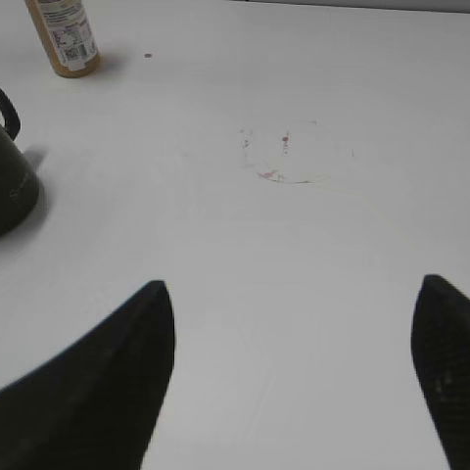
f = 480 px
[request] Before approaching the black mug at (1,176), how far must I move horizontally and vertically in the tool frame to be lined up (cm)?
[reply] 21.5 centimeters left; 4.8 centimeters down
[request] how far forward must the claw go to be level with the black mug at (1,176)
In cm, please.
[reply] about 24.6 centimeters
